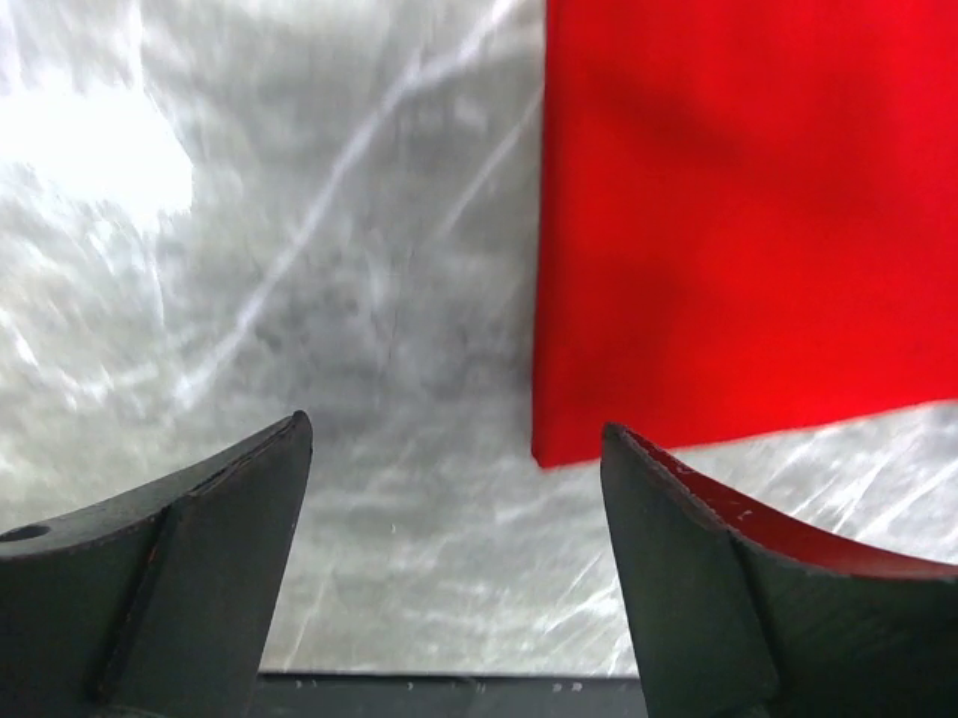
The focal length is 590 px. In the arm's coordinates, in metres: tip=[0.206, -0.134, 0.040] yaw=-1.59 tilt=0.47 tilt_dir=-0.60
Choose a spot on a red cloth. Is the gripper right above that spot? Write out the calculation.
Red cloth: at (750, 250)
Going straight down, the gripper lands at: (429, 372)
Gap right in the image ≈ 0.099 m
Gap up in the image ≈ 0.033 m
Image right, in the arm's axes = (cos(yaw), sin(yaw)) = (cos(-1.59), sin(-1.59)) = (-0.019, -1.000)
Image up, in the arm's axes = (-sin(yaw), cos(yaw)) = (1.000, -0.019)
Move = gap right · image right + gap up · image up = 0.099 · (-0.019, -1.000) + 0.033 · (1.000, -0.019) = (0.031, -0.100) m
Target = tip + move = (0.206, -0.134) + (0.031, -0.100) = (0.237, -0.234) m
Distance to move = √(0.031² + (-0.100)²) = 0.105 m
Lined up (within 0.02 m)? 0.105 ≥ 0.02, so no
